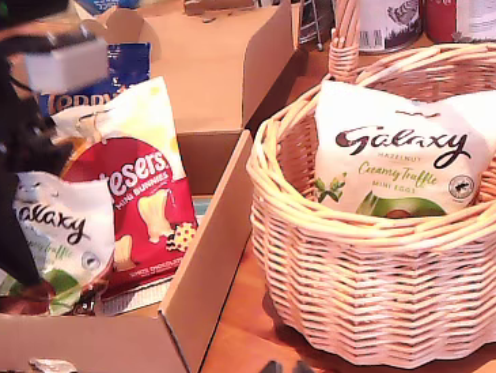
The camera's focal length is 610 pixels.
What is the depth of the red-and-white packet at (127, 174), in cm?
46.0
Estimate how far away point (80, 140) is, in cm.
44.3
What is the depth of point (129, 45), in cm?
49.8
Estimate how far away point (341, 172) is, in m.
0.35
